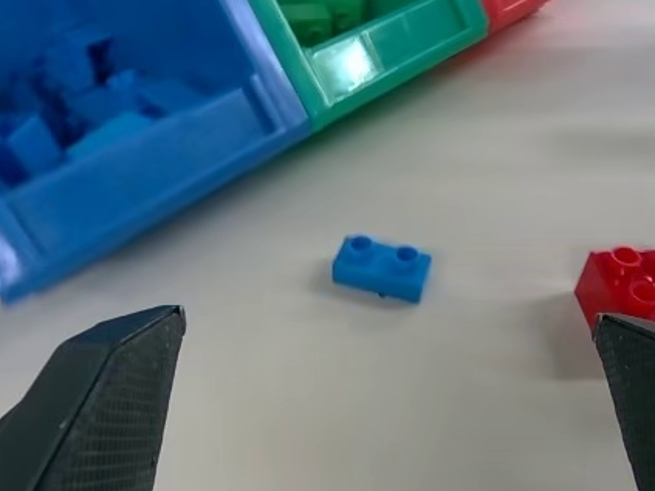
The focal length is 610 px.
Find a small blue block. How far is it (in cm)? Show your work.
Position in the image: (373, 267)
Endpoints: (336, 256), (426, 278)
Size in pixels = sqrt((426 - 336)^2 + (278 - 256)^2) = 93 px
Physical size: about 3.2 cm
Depth = focal length * physical size / size in pixels = 610 * 3.2 / 93 = 21.0 cm
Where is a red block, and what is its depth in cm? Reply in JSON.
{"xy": [649, 284], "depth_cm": 18.7}
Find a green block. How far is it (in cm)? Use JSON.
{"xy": [308, 19], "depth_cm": 29.7}
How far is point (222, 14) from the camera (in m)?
0.219
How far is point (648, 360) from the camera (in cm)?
8.6
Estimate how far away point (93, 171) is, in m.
0.191
